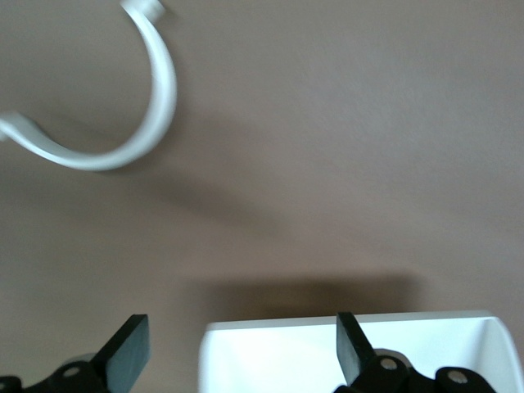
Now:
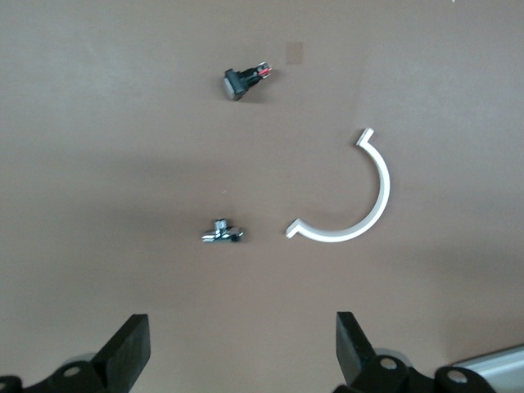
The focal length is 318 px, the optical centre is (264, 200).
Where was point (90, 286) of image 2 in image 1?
out of view
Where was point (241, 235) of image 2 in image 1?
out of view
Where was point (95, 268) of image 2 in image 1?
out of view
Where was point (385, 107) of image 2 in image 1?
out of view
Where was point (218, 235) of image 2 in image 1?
out of view
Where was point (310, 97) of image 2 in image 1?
out of view
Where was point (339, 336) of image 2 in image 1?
on the gripper
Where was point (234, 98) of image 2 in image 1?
out of view
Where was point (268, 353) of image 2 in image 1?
out of view
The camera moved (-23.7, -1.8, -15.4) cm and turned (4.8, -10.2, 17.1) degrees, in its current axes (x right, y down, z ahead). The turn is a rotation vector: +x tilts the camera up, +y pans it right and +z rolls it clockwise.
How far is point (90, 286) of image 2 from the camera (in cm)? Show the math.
Same point in image 1: out of view, so can't triangulate
Depth ≈ 54.9 cm
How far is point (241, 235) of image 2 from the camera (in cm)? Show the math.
Same point in image 1: out of view, so can't triangulate
Depth ≈ 50.1 cm
